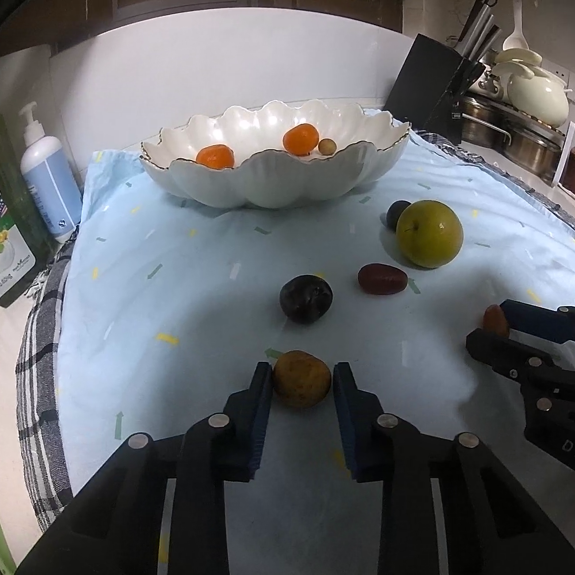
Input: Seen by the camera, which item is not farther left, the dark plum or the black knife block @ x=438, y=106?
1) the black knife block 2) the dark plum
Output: 1) the black knife block
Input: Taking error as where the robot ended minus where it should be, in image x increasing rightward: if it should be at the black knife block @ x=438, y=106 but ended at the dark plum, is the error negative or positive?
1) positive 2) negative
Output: 2) negative
